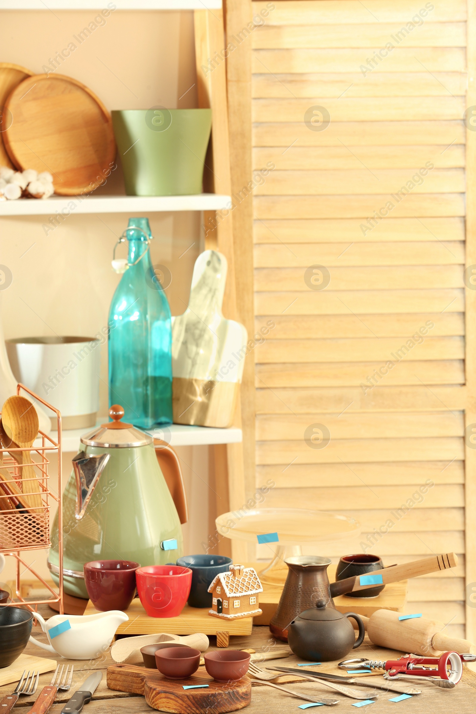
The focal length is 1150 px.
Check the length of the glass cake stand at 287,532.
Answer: Best guess, 0.20 m.
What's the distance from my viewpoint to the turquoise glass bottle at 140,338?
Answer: 1.81 m.
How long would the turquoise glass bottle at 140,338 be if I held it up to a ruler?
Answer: 0.33 m, roughly.
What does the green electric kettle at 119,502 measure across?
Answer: Looks like 0.17 m.
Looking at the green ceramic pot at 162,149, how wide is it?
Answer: I'd estimate 0.14 m.
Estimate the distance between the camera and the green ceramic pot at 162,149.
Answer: Its depth is about 1.81 m.
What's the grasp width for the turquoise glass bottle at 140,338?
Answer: Looks like 0.10 m.
